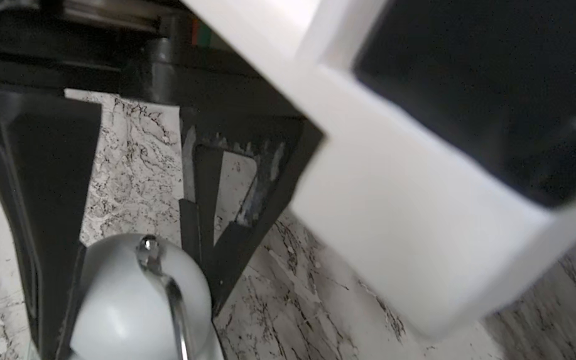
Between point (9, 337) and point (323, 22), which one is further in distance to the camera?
point (9, 337)

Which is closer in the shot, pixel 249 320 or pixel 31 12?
pixel 31 12

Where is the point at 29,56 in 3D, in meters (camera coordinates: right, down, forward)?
(-0.055, -0.025, 0.081)

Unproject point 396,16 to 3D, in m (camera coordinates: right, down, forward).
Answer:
(0.012, -0.019, 0.056)

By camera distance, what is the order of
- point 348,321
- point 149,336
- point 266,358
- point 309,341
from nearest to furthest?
point 149,336, point 266,358, point 309,341, point 348,321

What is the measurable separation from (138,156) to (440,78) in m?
0.280

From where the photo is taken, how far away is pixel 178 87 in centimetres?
9.6

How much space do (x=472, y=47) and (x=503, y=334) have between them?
1.323ft

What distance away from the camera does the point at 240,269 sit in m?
0.145

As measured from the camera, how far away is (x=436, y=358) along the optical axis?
0.350 meters

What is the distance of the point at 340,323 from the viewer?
0.320 metres

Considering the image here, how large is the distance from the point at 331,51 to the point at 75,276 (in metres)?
0.078

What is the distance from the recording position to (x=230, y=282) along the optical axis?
14.6 centimetres

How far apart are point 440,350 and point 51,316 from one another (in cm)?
32.3

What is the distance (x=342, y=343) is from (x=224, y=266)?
196 mm

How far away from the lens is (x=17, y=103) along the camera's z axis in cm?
7.5

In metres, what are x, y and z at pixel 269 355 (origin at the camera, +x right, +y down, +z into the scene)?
(-0.014, 0.106, 0.278)

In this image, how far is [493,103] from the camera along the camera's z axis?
51mm

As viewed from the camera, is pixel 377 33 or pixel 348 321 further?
pixel 348 321

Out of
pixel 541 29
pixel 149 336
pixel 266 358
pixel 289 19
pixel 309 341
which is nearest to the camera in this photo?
pixel 541 29

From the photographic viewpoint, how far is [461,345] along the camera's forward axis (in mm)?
371

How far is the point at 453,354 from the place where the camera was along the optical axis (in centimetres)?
36.1
